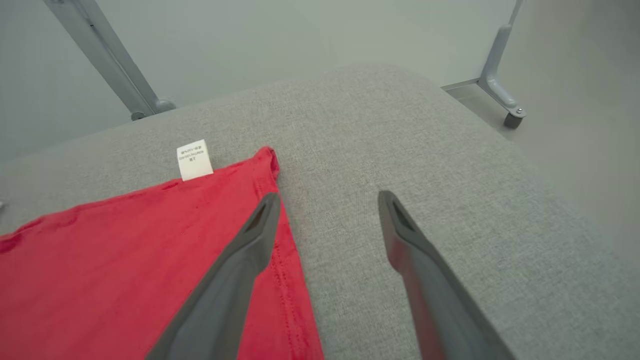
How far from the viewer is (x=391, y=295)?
155 mm

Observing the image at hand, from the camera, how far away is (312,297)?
0.16 meters

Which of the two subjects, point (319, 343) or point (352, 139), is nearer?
point (319, 343)

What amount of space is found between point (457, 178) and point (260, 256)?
0.620ft

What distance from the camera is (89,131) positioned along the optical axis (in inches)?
22.60

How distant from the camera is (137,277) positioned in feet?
0.55

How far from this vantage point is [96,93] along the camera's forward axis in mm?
524

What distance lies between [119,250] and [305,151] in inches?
6.70

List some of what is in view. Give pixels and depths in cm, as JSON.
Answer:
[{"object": "grey fabric platform", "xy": [400, 149], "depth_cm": 23.4}, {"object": "little white label", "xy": [193, 159], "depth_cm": 21.5}]

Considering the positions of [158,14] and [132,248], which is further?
[158,14]

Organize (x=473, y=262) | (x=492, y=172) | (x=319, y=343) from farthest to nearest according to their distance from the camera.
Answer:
(x=492, y=172), (x=473, y=262), (x=319, y=343)

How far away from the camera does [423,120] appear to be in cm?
26.3

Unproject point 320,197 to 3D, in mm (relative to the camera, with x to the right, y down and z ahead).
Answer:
(1, 15, 204)

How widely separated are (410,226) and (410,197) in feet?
0.40

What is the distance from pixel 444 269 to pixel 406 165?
164 mm

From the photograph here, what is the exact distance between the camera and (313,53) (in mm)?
608

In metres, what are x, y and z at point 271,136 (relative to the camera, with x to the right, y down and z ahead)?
(-0.050, -0.045, 0.259)

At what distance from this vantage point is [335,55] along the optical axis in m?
0.63
